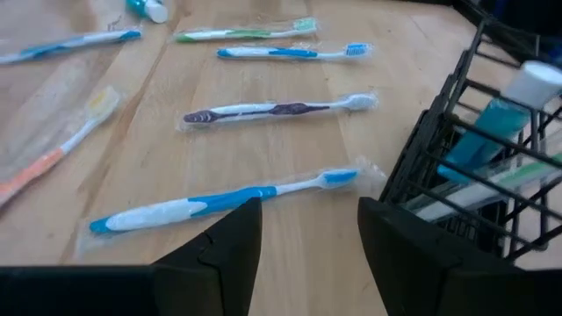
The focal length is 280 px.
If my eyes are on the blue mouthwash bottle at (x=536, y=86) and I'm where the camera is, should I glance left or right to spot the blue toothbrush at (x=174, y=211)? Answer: left
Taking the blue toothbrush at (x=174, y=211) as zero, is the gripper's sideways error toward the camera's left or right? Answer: right
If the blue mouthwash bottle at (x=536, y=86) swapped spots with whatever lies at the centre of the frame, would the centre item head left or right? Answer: right
